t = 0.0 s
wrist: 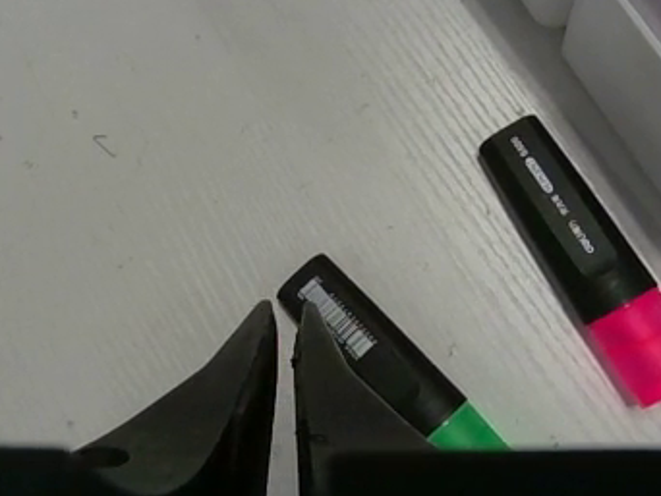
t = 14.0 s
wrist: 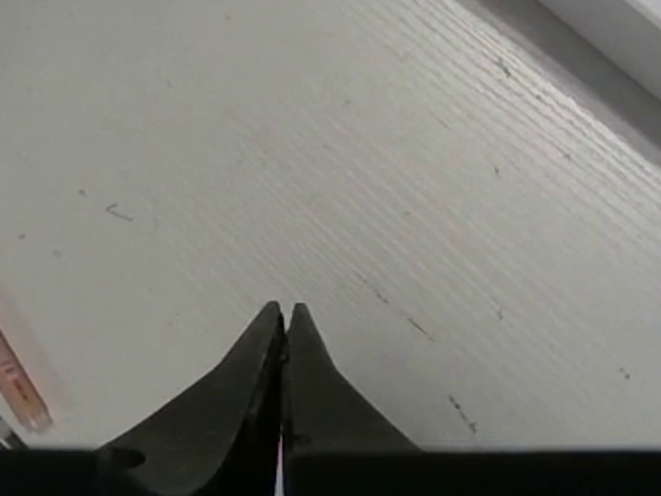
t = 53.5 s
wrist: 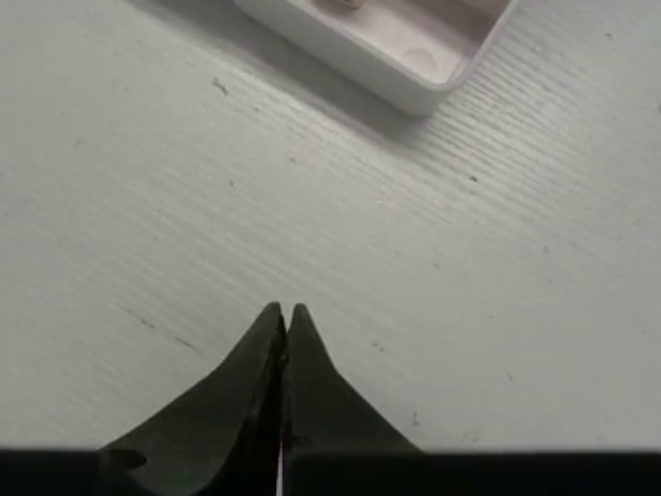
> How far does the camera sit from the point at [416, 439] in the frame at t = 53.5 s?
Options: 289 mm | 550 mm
289 mm
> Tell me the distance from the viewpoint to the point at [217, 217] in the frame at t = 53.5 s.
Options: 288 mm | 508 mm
288 mm
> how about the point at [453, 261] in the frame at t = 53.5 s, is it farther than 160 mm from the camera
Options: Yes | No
Yes
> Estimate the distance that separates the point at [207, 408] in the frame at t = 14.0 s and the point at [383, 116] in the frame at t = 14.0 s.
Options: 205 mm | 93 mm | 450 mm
205 mm
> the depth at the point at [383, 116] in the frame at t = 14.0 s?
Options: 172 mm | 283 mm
283 mm
